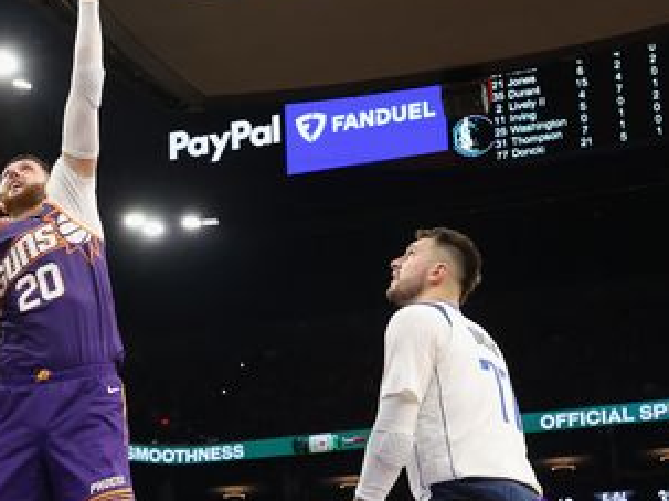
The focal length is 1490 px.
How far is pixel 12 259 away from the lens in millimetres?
5926

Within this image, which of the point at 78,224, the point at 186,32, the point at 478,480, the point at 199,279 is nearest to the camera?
the point at 478,480

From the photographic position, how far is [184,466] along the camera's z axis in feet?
119

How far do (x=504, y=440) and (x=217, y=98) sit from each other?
18.4ft

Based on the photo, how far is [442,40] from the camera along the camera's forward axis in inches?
400

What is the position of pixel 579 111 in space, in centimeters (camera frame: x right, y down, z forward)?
(343, -195, 2154)

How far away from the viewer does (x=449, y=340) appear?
204 inches

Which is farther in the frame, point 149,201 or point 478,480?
point 149,201

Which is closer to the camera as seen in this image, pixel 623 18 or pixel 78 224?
pixel 78 224

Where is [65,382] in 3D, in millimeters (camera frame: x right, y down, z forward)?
(-1037, 510, 5680)

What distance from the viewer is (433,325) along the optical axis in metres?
5.17

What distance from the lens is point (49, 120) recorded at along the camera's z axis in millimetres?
27172

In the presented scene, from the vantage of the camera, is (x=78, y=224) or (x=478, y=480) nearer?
(x=478, y=480)

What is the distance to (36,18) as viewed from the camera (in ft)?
78.6

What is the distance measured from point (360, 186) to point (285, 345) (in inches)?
423

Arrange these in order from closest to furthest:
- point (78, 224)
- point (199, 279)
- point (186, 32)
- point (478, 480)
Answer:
1. point (478, 480)
2. point (78, 224)
3. point (186, 32)
4. point (199, 279)

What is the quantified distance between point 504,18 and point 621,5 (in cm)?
75

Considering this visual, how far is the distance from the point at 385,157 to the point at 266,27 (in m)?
13.4

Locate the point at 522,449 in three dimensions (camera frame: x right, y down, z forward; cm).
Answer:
(68, 72, 546)

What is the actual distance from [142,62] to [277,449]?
83.9ft

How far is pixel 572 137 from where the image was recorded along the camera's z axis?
70.6ft

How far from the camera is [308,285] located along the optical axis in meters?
35.9

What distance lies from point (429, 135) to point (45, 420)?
57.9 ft
